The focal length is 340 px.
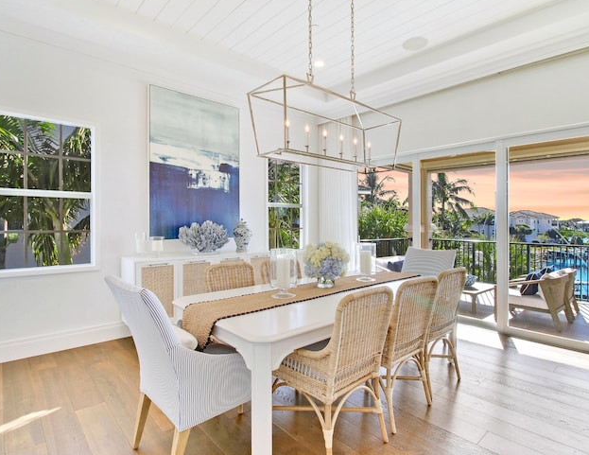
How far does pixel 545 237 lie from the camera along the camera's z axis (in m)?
3.71

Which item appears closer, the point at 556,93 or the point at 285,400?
the point at 285,400

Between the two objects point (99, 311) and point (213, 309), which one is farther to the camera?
point (99, 311)

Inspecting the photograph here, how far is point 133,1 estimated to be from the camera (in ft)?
9.71

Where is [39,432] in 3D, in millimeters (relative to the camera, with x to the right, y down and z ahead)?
(-1536, 1235, 2084)

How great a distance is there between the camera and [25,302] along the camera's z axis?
3.22 metres

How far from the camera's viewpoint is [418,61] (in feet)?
12.8

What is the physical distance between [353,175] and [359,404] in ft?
11.9

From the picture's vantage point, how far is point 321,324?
177cm

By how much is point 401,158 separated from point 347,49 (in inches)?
69.0

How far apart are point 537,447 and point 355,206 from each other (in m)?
3.79

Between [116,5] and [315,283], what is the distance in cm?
296

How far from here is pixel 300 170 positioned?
224 inches

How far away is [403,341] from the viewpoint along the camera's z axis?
215 centimetres

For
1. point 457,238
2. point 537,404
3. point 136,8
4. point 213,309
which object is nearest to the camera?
point 213,309

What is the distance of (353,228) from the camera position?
5.36 metres

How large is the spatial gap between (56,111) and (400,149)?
401 centimetres

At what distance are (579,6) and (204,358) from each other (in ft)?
12.8

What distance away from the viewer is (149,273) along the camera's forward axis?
11.5 ft

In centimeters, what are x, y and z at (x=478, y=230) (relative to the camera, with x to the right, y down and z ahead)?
(222, 3, 415)

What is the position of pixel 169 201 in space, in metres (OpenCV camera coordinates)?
(-1.47, -0.31, 4.06)

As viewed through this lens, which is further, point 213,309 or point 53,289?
point 53,289

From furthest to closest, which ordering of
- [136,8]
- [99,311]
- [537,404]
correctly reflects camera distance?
[99,311] → [136,8] → [537,404]
